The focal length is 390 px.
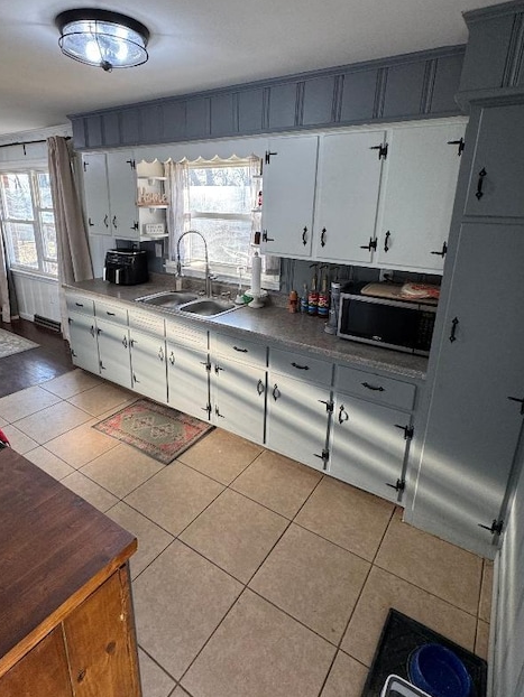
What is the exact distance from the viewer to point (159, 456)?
8.91ft

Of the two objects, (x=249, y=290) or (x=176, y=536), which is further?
(x=249, y=290)

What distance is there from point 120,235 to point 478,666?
3.47 meters

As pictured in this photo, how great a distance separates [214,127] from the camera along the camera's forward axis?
8.41 feet

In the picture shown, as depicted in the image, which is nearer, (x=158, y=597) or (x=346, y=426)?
(x=158, y=597)

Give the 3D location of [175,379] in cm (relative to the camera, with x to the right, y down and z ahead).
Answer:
(-68, 22, 304)

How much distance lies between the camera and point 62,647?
0.81 metres

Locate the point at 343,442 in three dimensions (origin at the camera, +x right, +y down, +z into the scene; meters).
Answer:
(0.48, 0.53, 2.39)

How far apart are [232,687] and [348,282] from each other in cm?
194

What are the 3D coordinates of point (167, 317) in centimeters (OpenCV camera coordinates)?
(-71, -25, 288)

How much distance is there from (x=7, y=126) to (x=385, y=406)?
15.1ft

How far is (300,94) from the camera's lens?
2.21m

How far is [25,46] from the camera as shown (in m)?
1.70

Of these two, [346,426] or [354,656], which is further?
[346,426]

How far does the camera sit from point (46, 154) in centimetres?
413

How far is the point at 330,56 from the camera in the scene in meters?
1.89

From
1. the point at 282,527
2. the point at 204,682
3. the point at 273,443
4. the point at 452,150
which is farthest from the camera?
the point at 273,443

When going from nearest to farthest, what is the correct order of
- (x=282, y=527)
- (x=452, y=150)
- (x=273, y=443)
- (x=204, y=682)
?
(x=204, y=682) < (x=452, y=150) < (x=282, y=527) < (x=273, y=443)

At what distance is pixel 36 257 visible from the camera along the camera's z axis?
16.5 feet

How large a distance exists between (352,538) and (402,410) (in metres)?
0.73

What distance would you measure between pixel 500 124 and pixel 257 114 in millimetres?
1455

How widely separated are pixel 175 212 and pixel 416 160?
211 centimetres

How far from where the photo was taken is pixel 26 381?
3.68 m
